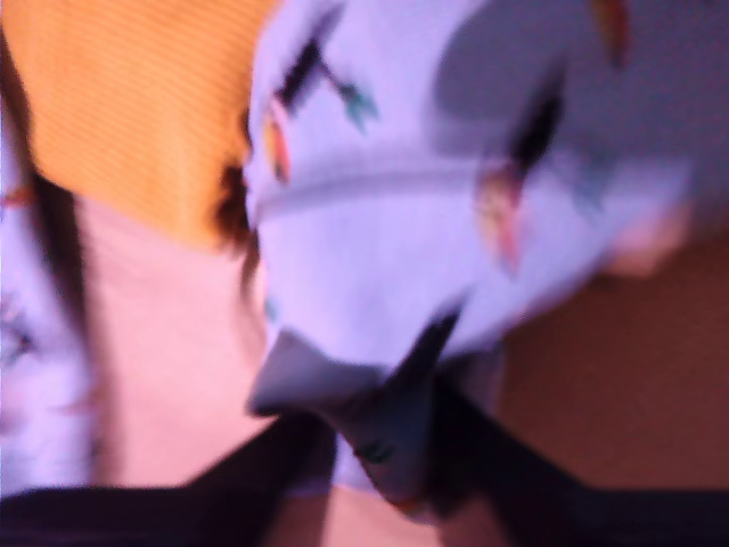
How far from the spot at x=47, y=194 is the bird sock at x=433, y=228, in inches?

4.4

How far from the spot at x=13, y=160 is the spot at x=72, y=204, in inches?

0.7

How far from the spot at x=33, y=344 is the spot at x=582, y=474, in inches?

6.1

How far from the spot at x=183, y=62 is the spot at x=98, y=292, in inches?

2.8

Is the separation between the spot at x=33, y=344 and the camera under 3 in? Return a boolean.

false

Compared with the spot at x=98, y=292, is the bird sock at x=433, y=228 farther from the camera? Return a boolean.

false

